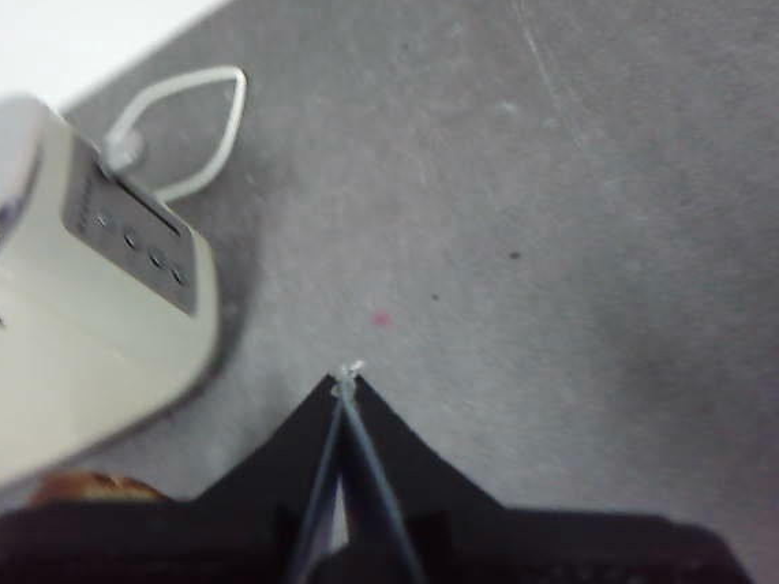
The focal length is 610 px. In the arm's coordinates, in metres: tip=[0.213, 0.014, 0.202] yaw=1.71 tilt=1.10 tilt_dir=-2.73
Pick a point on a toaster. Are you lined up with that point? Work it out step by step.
Toaster: pixel (62, 300)
Going straight down, the gripper lands at: (550, 573)
Offset right in the picture ≈ -0.196 m
Offset up in the picture ≈ 0.118 m
Picture right, in the arm's axes = (cos(yaw), sin(yaw)) = (cos(1.71), sin(1.71)) = (-0.139, 0.990)
Picture up, in the arm's axes = (-sin(yaw), cos(yaw)) = (-0.990, -0.139)
Move = offset right × picture right + offset up × picture up = -0.196 × (-0.139, 0.990) + 0.118 × (-0.990, -0.139) = (-0.090, -0.210) m
New position = tip + move = (0.213, 0.014) + (-0.090, -0.210) = (0.123, -0.196) m
Length of the move = √((-0.090)² + (-0.210)²) = 0.228 m
Lined up (within 0.02 m)? 0.228 ≥ 0.02, so no
